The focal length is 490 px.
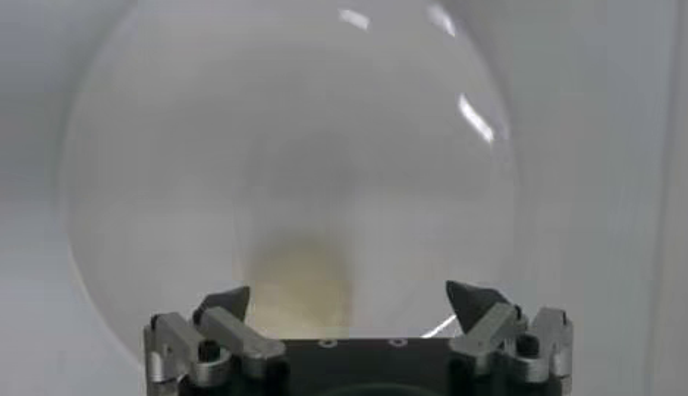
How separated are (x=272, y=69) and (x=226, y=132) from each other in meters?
0.05

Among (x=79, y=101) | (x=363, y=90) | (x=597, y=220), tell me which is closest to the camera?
(x=79, y=101)

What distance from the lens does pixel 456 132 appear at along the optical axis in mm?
368

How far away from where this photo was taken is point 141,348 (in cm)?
31.3

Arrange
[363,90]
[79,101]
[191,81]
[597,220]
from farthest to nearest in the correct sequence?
1. [597,220]
2. [363,90]
3. [191,81]
4. [79,101]

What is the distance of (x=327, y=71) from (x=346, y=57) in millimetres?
17

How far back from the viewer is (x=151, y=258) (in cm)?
31.0

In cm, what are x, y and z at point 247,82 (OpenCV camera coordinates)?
(-6.5, -7.7, 32.1)

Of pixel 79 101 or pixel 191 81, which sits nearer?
pixel 79 101

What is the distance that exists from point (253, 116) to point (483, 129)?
17.3 cm

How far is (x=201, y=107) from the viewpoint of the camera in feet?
1.03

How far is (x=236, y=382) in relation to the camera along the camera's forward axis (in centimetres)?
14.9

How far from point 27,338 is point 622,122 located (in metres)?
0.50

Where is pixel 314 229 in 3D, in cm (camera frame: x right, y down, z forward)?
(-2.1, 2.2, 34.9)

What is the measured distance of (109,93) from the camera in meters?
0.29

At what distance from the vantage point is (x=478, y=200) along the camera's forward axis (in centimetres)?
38.1

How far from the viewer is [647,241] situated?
0.46 metres

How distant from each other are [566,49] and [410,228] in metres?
0.21

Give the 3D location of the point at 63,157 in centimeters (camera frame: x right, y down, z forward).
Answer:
(-16.4, -2.4, 27.6)

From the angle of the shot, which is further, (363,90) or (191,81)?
(363,90)

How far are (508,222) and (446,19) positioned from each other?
0.539ft

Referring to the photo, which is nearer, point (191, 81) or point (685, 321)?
point (191, 81)

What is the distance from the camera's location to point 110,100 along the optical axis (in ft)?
0.94
